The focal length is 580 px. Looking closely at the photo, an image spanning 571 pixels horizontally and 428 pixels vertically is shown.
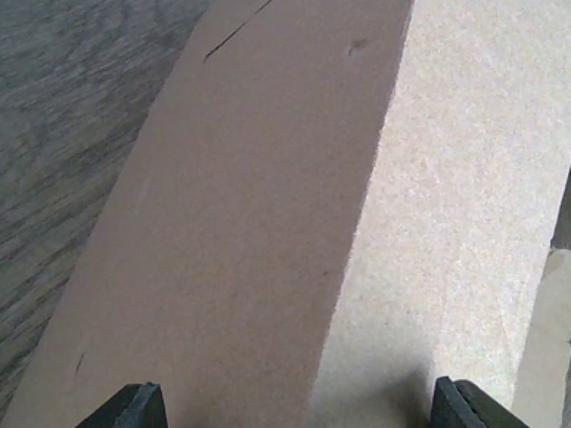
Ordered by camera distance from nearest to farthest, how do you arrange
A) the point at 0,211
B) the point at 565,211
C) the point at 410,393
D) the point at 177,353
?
1. the point at 410,393
2. the point at 177,353
3. the point at 0,211
4. the point at 565,211

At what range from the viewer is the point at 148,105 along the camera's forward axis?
0.867 ft

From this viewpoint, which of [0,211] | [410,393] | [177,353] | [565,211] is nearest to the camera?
[410,393]

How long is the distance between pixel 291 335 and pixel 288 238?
1.8cm

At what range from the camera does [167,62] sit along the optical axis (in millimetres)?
273

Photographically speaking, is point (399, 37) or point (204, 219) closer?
point (399, 37)

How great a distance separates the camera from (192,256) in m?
0.13

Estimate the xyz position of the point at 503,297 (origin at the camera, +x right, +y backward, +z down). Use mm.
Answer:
(42, -109, 16)

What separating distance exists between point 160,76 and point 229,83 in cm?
12.3

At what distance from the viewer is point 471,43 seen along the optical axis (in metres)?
0.11

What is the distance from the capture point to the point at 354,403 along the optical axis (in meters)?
0.08

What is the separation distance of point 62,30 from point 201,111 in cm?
12.1

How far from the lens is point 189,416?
0.10 m

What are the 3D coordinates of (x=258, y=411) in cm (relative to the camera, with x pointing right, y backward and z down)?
(-0.4, -8.4, 2.9)

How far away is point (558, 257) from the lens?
379 millimetres

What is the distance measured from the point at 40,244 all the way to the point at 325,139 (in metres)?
0.17

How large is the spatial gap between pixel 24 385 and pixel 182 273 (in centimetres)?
11.9

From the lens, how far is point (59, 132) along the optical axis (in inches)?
9.56

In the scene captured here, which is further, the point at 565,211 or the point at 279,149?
the point at 565,211

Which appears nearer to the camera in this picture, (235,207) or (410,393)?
(410,393)

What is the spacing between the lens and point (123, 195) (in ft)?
0.67

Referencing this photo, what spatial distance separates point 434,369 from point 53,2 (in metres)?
0.23

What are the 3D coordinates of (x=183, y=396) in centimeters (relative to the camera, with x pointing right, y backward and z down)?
(-1.8, -10.2, 3.2)
